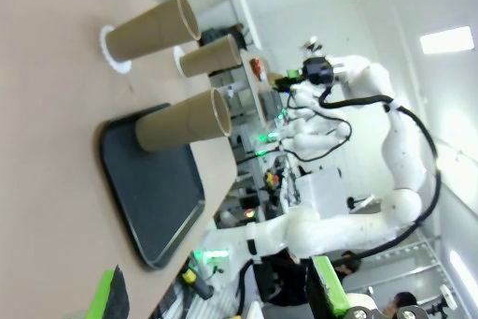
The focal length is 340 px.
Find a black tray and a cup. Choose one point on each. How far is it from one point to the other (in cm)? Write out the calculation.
Black tray: pixel (158, 191), depth: about 63.7 cm
Cup: pixel (199, 118), depth: about 55.7 cm
Gap in the image plane: about 15.0 cm
Depth gap = 63.7 - 55.7 = 8.0 cm
Straight-line distance = sqrt(gap in the image plane^2 + depth gap^2) = sqrt(15.0^2 + 8.0^2) = 17.0 cm
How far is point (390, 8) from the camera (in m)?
3.401
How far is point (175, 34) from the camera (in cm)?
54.9
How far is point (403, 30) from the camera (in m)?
3.306
